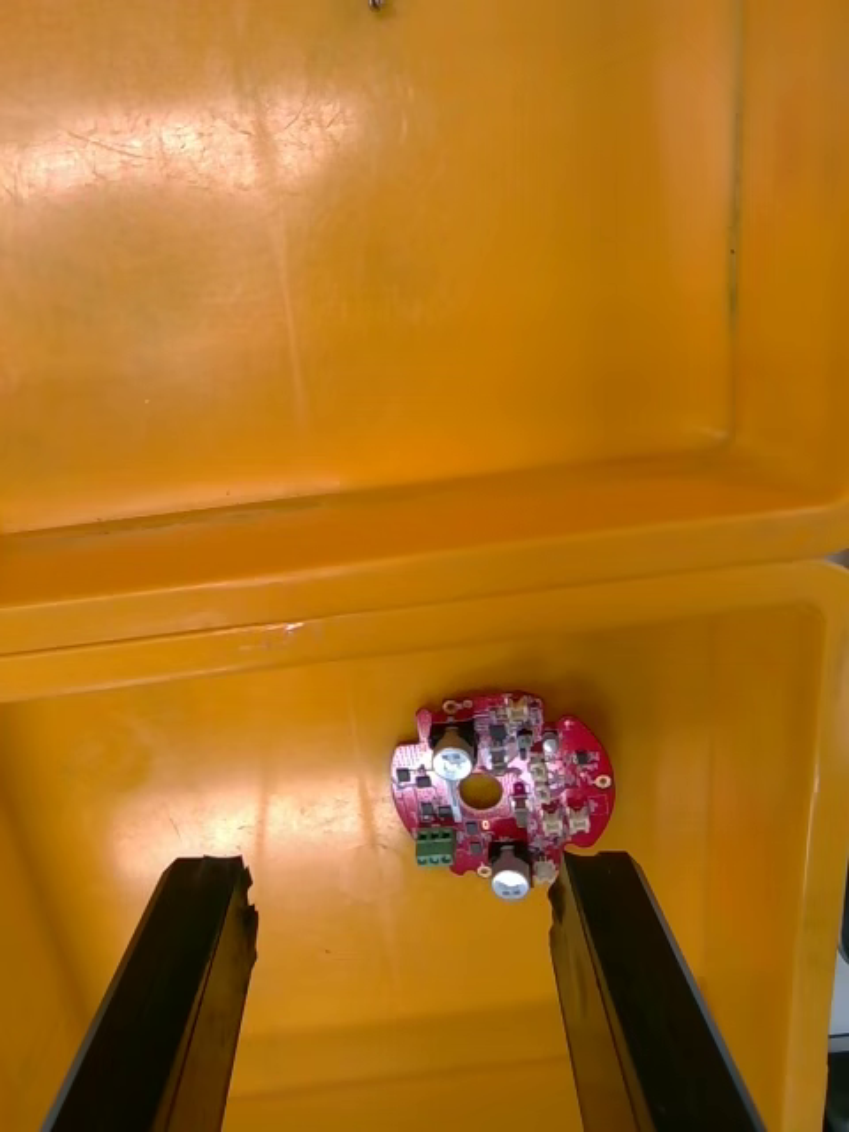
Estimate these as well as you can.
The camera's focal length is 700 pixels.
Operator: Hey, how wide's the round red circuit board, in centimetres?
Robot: About 9.1 cm, judging by the image.
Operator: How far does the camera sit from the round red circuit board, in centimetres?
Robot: Looks like 28.3 cm.
